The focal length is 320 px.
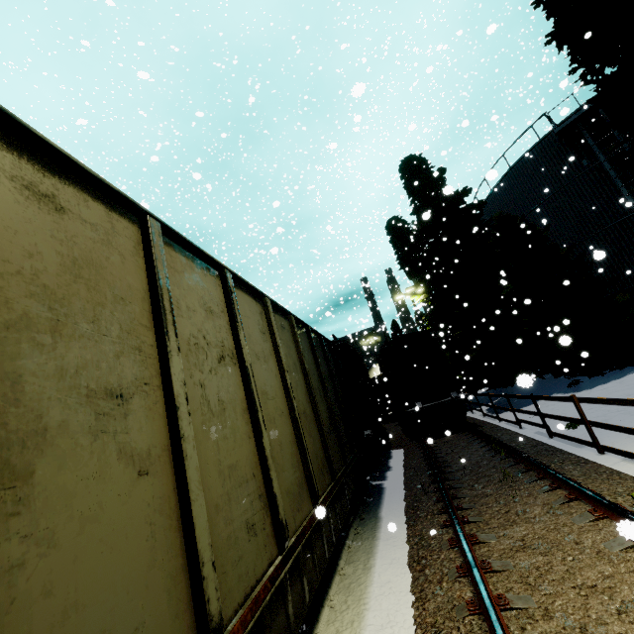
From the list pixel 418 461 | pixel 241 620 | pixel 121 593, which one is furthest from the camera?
pixel 418 461

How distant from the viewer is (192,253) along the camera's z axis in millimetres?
3100

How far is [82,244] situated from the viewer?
186cm

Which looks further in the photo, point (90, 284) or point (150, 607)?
point (90, 284)

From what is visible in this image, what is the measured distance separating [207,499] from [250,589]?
29.7 inches

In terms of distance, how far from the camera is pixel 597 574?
11.6ft

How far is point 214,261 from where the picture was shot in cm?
334

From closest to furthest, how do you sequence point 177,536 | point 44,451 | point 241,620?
1. point 44,451
2. point 177,536
3. point 241,620

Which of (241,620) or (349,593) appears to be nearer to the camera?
(241,620)

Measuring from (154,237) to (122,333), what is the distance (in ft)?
2.90

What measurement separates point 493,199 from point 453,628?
24112 millimetres

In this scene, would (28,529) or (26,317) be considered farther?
(26,317)

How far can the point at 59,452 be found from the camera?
137 centimetres

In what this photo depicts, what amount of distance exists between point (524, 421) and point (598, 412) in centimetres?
225

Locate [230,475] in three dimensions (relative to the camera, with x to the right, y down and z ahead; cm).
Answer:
(-68, 124, 248)

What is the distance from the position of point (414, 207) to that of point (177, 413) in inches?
876

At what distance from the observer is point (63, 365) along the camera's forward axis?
151 centimetres

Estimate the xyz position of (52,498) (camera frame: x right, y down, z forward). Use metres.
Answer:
(-1.07, 0.73, 1.28)

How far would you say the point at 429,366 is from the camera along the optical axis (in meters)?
16.3

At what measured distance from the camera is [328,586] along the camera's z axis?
471 cm

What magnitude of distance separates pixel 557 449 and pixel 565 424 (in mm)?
2537

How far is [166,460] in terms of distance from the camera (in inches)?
75.5

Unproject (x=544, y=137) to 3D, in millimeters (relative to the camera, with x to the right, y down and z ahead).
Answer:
(12674, -10023, 17672)
